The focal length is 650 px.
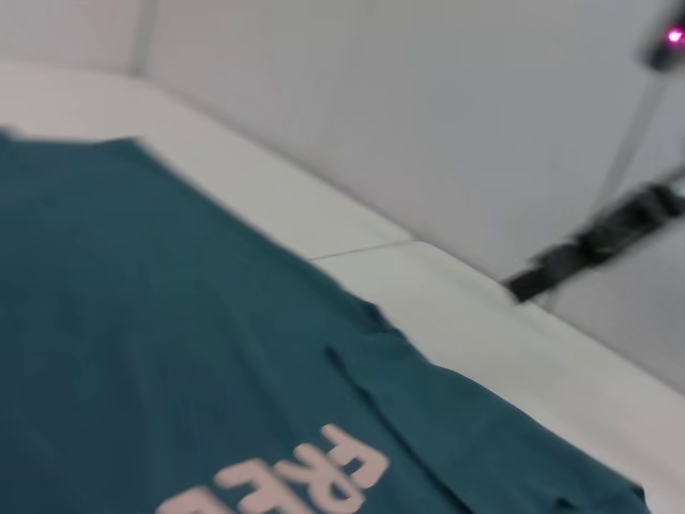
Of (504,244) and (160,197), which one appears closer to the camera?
(160,197)

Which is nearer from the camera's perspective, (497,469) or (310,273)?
(497,469)

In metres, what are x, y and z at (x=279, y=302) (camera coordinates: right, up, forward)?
(-0.047, -0.035, 0.548)

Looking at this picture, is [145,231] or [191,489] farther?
[145,231]

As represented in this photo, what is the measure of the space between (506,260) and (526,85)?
0.22m

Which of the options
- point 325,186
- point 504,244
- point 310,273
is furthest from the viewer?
point 325,186

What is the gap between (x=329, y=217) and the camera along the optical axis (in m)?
0.82

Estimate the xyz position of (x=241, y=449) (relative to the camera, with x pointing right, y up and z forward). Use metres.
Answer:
(-0.053, -0.106, 0.368)

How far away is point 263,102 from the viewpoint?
1002 mm

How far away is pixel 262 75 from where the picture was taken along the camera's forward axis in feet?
3.26

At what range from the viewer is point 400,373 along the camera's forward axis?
0.51 m

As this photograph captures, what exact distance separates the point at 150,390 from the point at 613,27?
640 mm

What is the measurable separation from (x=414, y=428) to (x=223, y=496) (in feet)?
0.54

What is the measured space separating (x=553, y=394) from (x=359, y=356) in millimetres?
204

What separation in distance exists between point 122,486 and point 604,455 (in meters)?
0.39

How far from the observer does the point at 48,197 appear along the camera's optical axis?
1.852 ft

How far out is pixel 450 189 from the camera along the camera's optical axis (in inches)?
33.97

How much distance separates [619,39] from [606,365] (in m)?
0.36

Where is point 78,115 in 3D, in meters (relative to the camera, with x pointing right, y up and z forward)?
(-0.319, 0.182, 0.816)

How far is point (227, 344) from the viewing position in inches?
18.10

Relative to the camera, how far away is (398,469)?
0.41m

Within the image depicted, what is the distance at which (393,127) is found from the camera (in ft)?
2.93

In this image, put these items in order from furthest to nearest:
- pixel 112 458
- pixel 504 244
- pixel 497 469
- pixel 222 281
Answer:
1. pixel 504 244
2. pixel 222 281
3. pixel 497 469
4. pixel 112 458
